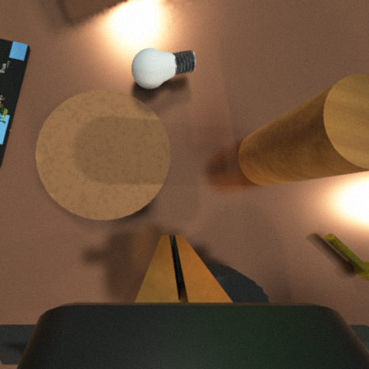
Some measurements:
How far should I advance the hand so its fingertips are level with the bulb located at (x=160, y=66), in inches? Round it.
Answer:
3 in.
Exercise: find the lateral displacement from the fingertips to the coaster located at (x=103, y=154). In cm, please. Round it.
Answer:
Left 4 cm.
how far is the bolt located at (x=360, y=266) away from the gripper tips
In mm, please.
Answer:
136 mm.
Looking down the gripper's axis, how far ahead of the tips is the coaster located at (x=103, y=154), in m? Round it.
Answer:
0.05 m.
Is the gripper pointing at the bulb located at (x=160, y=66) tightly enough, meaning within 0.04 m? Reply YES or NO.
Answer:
NO.
